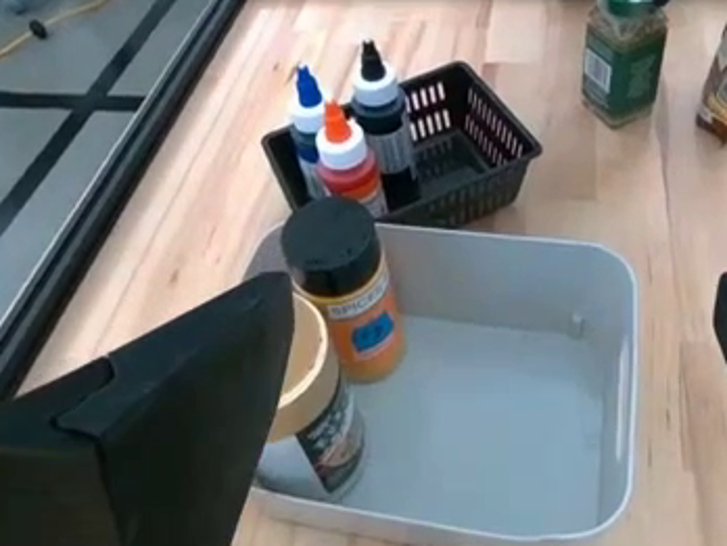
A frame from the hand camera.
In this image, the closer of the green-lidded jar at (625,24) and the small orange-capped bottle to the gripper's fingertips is the small orange-capped bottle.
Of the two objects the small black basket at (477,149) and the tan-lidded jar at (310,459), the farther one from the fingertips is the small black basket.
